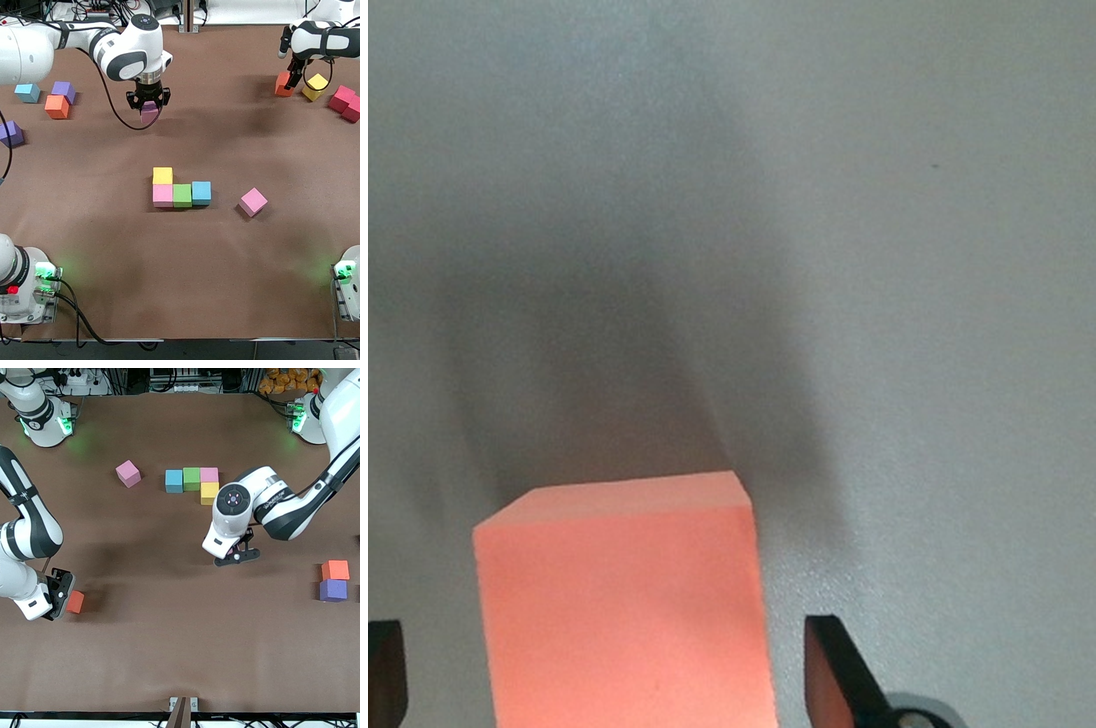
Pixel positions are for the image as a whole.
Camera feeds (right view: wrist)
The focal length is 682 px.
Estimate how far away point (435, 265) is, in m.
0.21
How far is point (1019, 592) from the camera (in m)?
0.20
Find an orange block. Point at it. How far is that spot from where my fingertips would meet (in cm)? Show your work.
Where the fingertips would meet: at (606, 629), depth ≈ 16.4 cm
Orange block: at (628, 628), depth ≈ 14.5 cm
Ahead = object depth − fingertip depth = 14.5 − 16.4 = -1.9 cm
Right of the fingertips ≈ 0.6 cm
Down from the fingertips ≈ -0.7 cm
Straight-line distance = √(ahead² + right² + down²) = √((-1.9)² + 0.6² + (-0.7)²) = 2.1 cm
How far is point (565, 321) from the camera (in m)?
0.21
